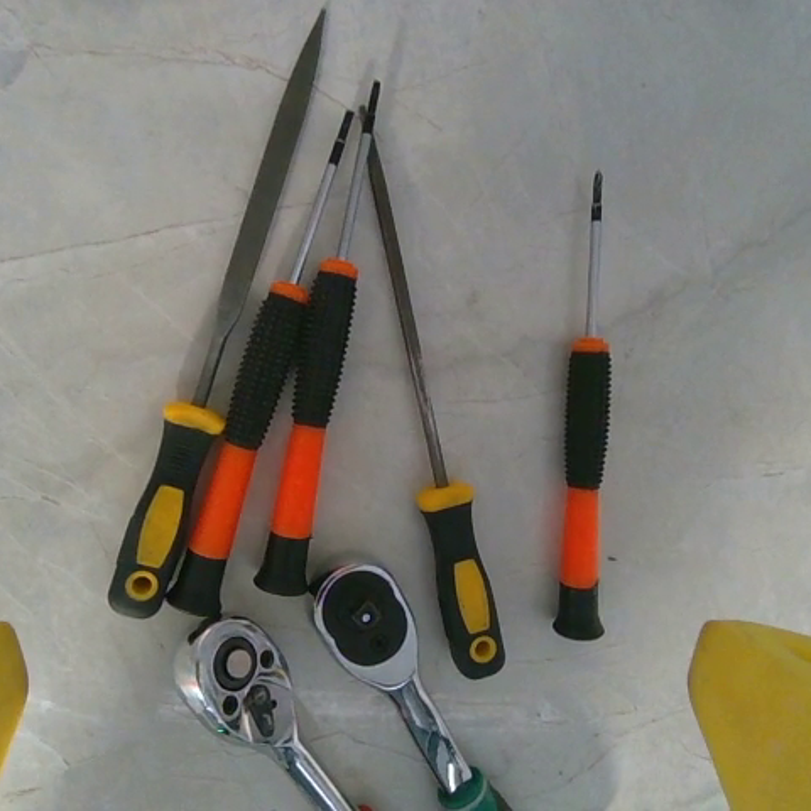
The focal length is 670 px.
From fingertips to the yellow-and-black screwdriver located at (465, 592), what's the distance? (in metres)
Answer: 0.111
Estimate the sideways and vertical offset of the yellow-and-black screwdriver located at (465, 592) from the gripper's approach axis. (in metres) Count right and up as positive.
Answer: (0.033, -0.063)
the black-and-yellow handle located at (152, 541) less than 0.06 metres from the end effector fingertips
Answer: No.
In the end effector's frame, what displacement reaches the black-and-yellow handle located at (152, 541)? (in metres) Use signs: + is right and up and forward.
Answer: (-0.054, -0.038, 0.076)
